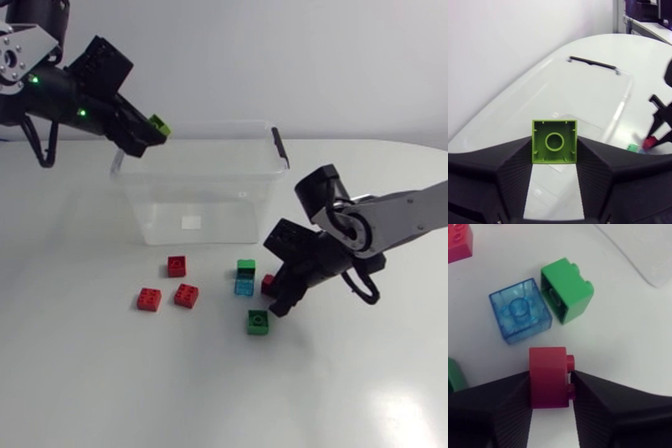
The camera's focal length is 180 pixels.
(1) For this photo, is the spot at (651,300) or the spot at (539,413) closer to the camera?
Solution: spot at (539,413)
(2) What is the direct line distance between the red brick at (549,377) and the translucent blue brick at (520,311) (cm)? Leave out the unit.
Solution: 4.5
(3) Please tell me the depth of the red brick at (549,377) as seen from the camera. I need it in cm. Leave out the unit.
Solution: 9.2
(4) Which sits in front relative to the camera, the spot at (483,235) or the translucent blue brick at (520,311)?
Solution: translucent blue brick at (520,311)
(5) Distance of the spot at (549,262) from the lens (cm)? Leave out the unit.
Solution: 14.6
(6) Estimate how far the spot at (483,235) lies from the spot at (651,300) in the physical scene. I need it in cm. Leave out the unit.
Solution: 17.0
